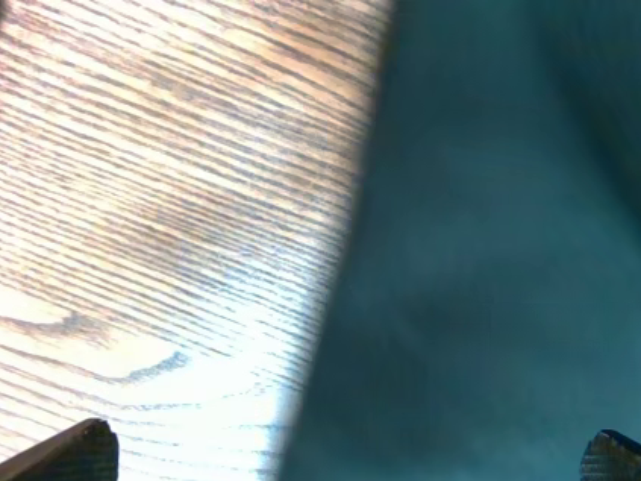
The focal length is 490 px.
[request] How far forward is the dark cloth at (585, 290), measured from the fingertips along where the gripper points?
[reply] 6.5 cm
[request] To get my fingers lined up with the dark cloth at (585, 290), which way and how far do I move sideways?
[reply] right 7.3 cm
